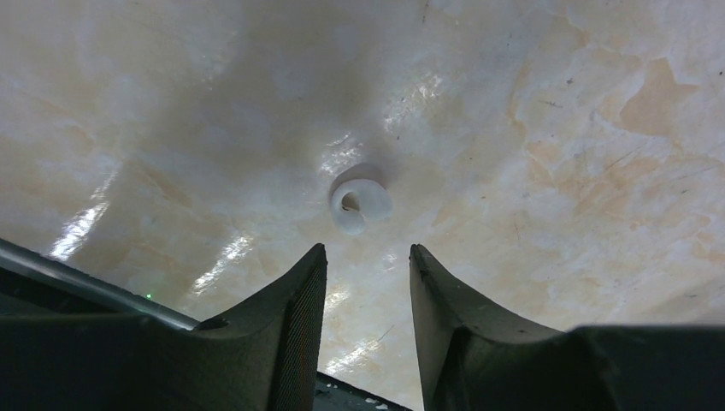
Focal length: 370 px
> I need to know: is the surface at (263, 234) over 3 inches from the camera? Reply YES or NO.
YES
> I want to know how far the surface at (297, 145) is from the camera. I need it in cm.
14.7 centimeters
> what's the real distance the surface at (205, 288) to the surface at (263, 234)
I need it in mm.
49 millimeters
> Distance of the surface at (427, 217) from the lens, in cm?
18.1 centimeters
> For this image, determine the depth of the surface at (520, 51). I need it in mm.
137 millimeters
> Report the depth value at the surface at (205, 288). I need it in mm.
190 millimeters
